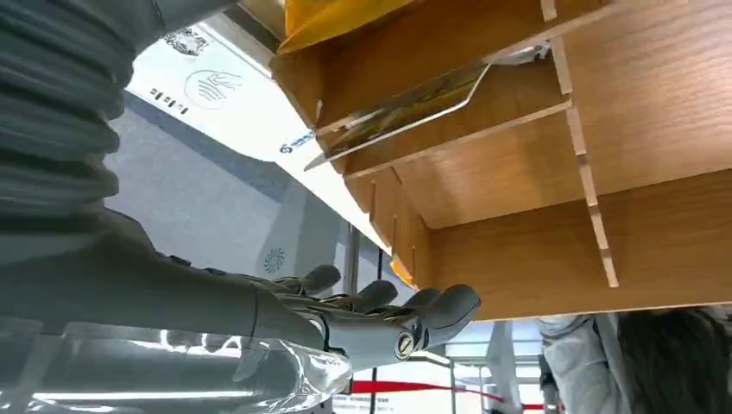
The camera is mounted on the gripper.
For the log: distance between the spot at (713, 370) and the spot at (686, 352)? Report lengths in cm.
3.4cm
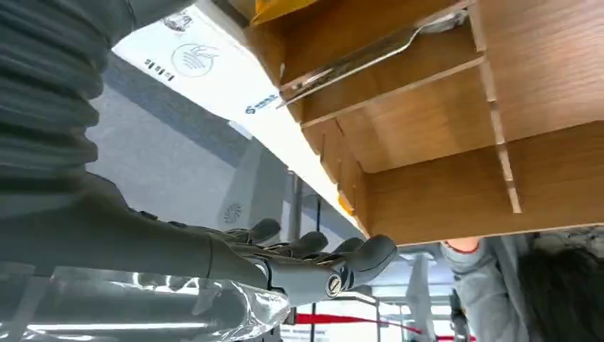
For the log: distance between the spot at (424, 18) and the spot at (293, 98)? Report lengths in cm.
7.6cm
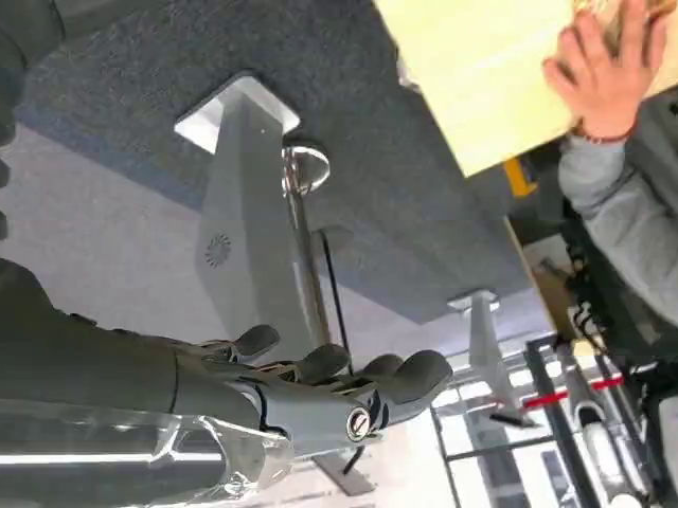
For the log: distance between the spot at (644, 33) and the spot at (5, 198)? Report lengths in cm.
186.1cm
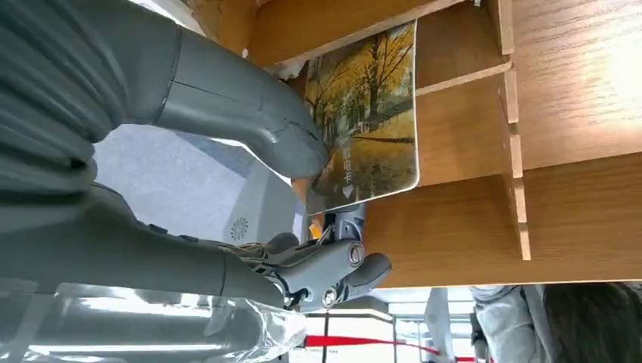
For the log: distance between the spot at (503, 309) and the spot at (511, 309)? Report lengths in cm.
1.5cm
